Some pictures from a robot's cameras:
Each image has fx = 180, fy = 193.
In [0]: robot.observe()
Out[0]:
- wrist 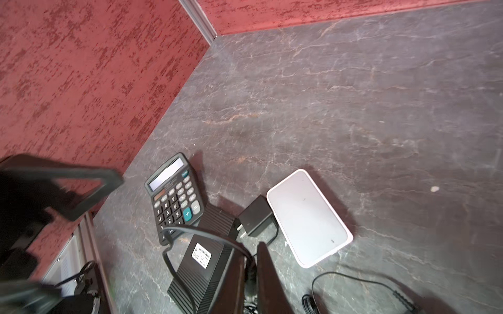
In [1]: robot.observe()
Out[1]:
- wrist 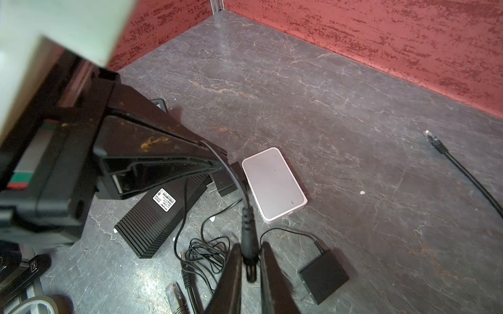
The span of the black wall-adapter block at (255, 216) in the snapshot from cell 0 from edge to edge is 0.049 metres.
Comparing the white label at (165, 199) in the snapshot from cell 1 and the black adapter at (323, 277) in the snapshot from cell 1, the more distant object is the white label.
